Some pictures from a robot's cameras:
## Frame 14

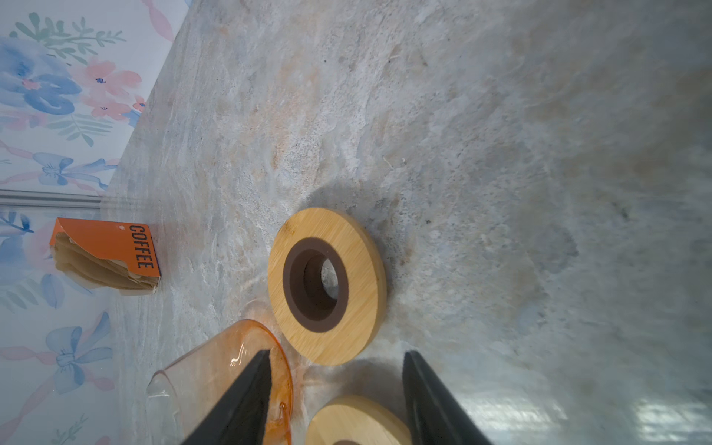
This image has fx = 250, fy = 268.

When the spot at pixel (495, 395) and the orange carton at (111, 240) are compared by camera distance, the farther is the orange carton at (111, 240).
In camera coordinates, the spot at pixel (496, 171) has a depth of 5 inches.
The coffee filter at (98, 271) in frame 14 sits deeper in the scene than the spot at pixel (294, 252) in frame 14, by 8 inches.
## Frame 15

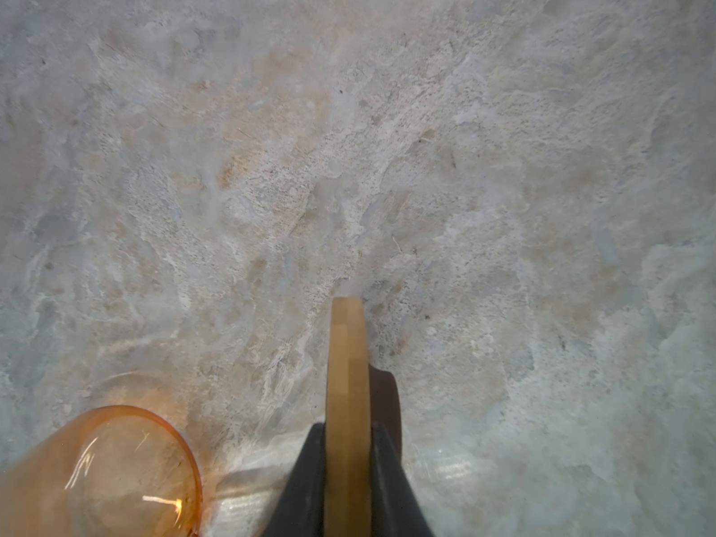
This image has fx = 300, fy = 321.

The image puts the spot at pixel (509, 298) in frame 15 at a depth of 7 inches.
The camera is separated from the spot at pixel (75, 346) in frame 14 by 25 inches.
